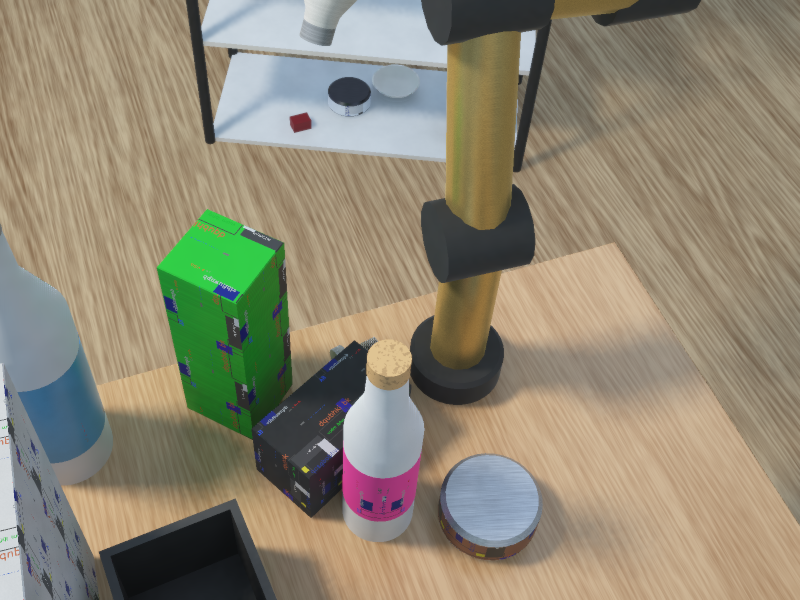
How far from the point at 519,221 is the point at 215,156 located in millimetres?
1273

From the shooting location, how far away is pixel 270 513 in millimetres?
862

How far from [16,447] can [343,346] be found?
0.418 meters

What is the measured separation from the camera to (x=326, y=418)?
2.747 ft

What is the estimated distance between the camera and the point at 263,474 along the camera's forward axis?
0.880 m

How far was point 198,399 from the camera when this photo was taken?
0.894m

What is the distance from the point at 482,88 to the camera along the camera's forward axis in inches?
27.42

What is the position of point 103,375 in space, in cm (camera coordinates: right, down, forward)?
(-47.7, 12.2, 164.8)

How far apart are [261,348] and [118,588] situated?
21.2 centimetres

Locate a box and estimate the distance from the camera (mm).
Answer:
[229,320], 764 mm

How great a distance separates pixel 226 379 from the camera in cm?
83.9

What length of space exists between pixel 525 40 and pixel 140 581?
1313 mm

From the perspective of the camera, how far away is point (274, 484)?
0.875 m

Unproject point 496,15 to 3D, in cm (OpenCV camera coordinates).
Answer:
(6.2, -18.2, 65.5)

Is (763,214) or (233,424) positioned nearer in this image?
(233,424)

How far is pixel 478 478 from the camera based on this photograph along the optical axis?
33.58 inches

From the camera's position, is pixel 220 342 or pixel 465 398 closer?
pixel 220 342

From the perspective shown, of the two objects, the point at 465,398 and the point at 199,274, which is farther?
the point at 465,398
